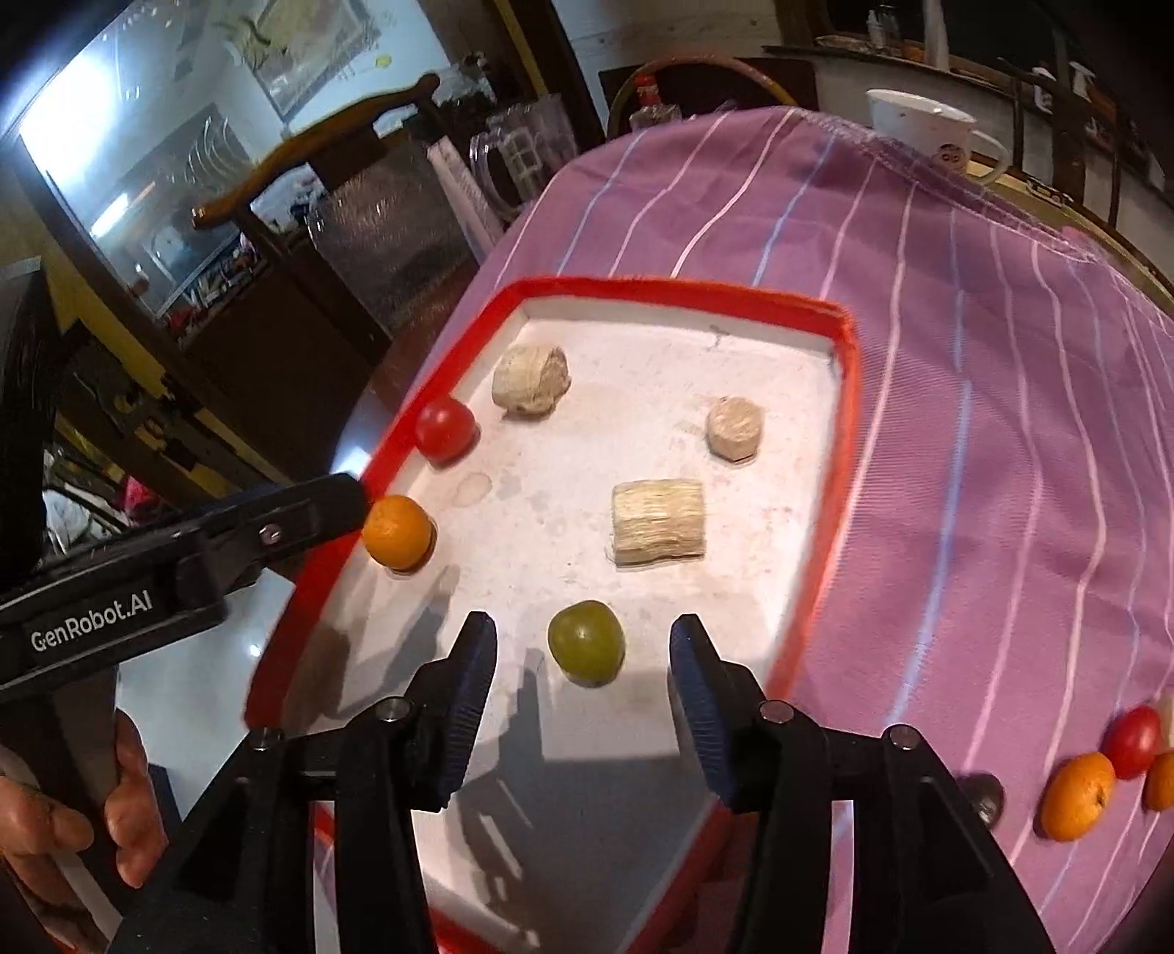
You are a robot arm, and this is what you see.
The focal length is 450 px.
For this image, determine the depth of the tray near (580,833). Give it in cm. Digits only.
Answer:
13
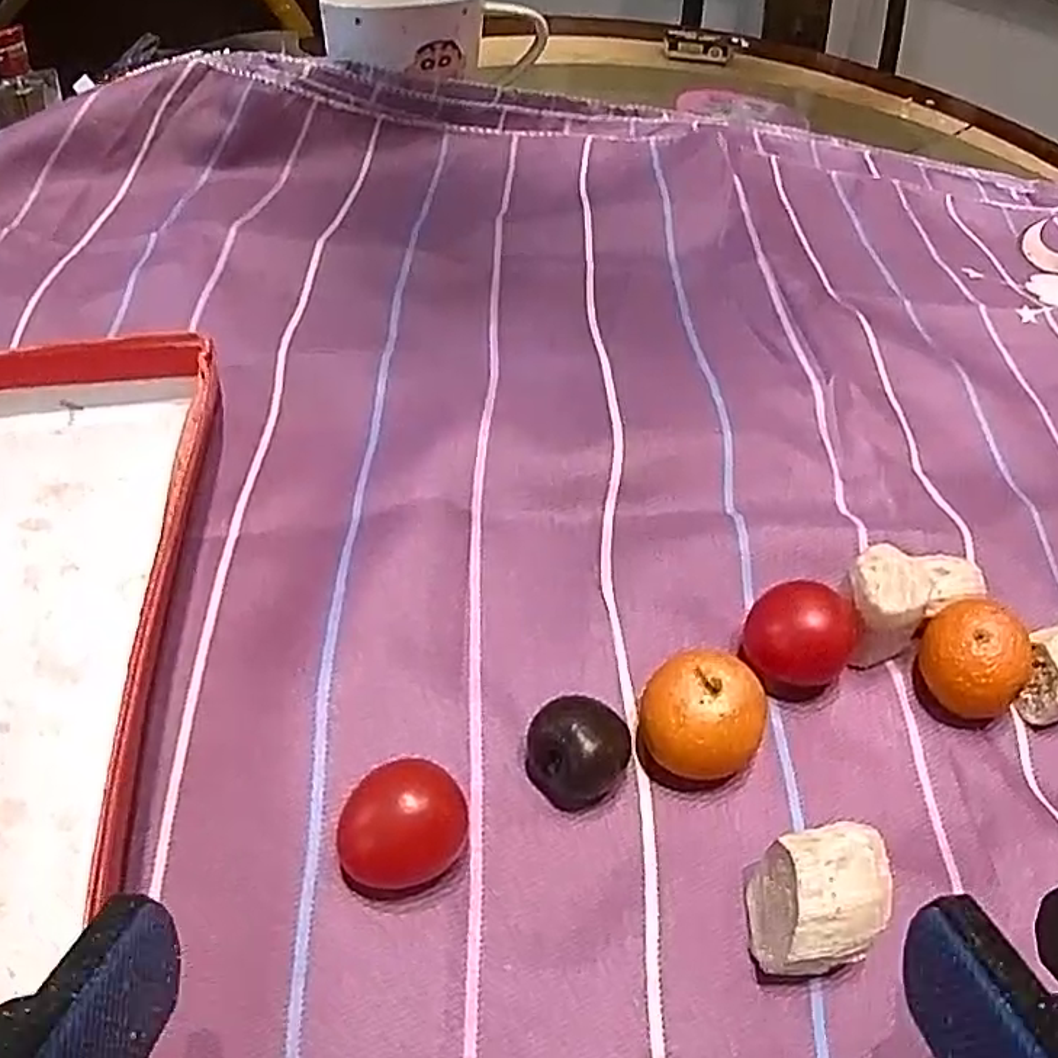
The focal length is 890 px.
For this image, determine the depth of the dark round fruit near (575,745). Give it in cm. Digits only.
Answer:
22
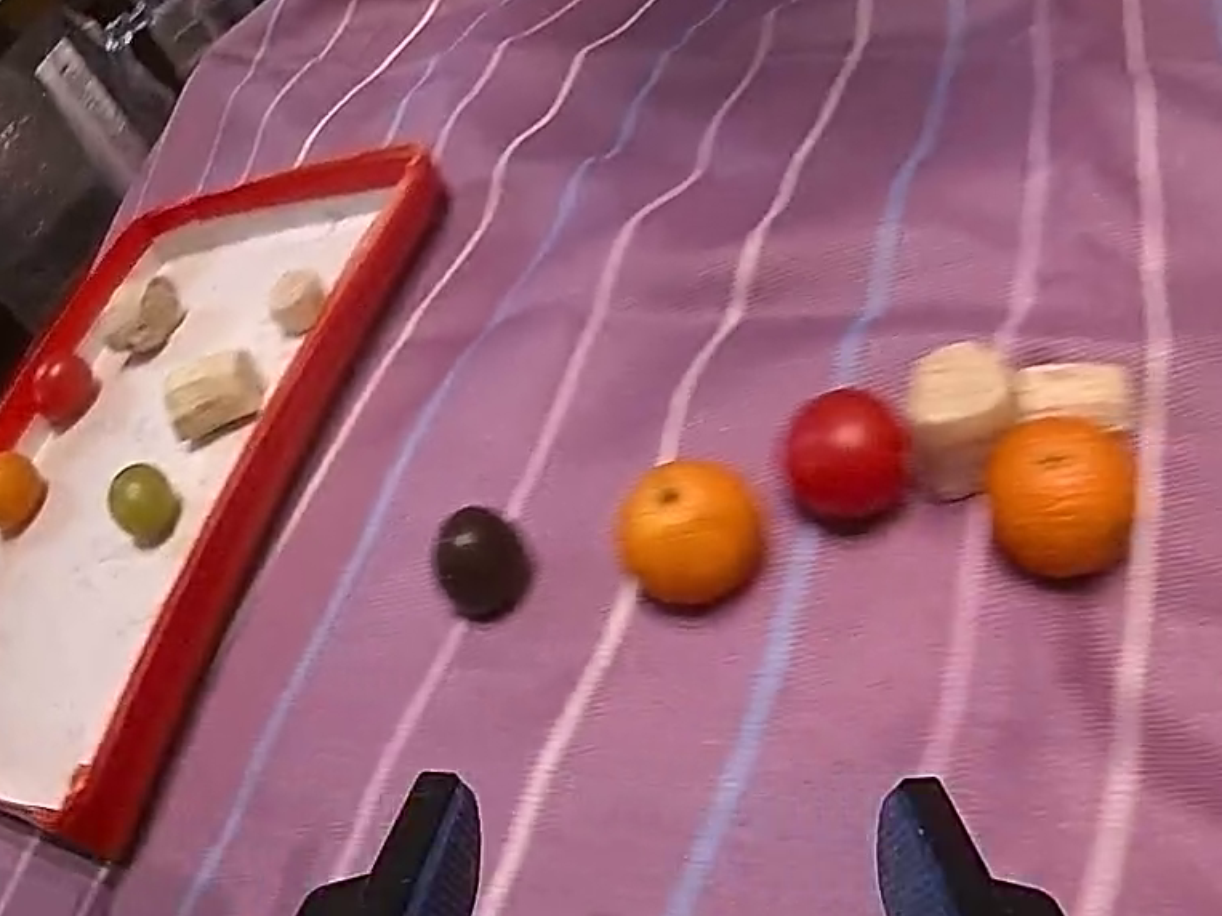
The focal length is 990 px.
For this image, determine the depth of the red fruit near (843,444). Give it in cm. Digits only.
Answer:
23
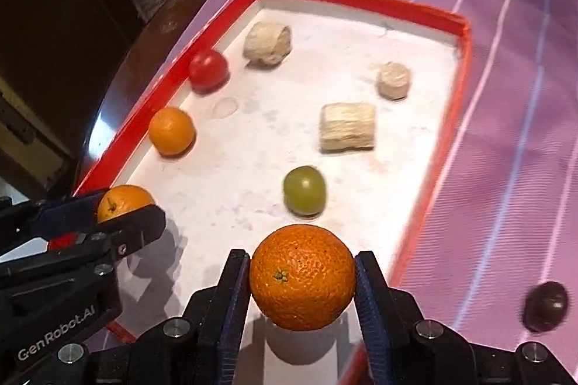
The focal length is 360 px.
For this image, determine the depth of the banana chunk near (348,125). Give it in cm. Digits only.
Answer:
21
